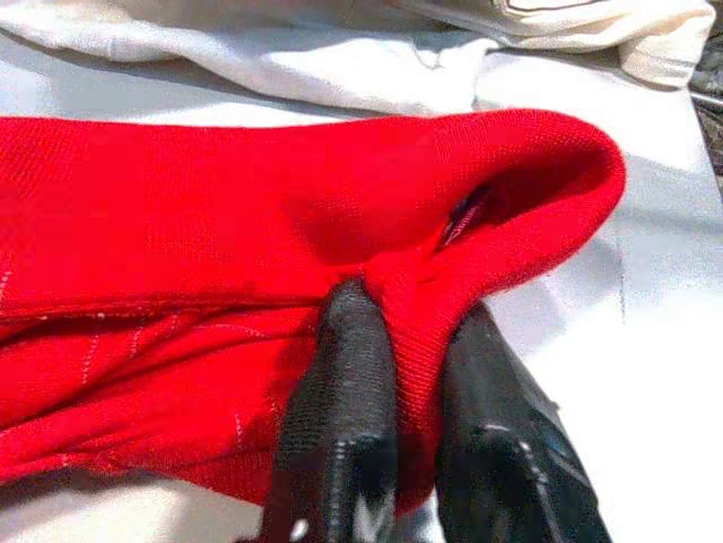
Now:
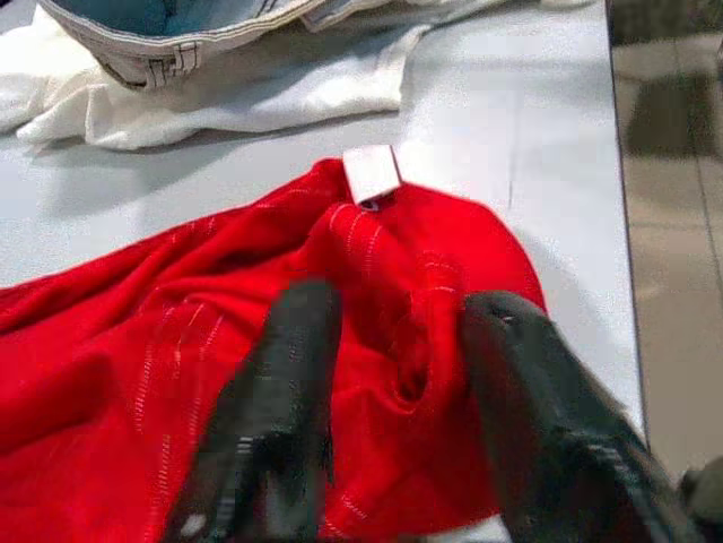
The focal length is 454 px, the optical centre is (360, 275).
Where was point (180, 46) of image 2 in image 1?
out of view
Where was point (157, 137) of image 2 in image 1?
[99, 42]
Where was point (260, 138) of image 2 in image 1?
[260, 102]
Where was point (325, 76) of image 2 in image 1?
[373, 54]
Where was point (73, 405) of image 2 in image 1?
out of view
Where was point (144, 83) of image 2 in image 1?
out of view
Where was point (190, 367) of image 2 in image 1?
out of view
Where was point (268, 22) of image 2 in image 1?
out of view
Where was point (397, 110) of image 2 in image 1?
hidden
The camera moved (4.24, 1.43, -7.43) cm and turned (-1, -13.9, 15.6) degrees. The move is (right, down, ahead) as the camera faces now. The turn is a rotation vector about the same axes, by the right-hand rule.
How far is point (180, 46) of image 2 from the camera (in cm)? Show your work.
Same point in image 1: out of view, so can't triangulate
Depth ≈ 20.4 cm
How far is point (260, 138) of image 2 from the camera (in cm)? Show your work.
Same point in image 1: (260, 102)
Lens distortion: small
Without the rotation = (260, 102) rotated by (1, 13.9, -15.6) degrees = (328, 117)
Shift in x = 328 − 260 = 68 px
Pixels from centre = 328 − 360 = -32 px
Depth = (focal length × move right − pixels from centre × move ahead) / shift = (454 × 4.24 − (-32) × (-7.43)) / 68 = (1924.96 − 237.76) / 68 = 1687.2 / 68 = 24.8 cm
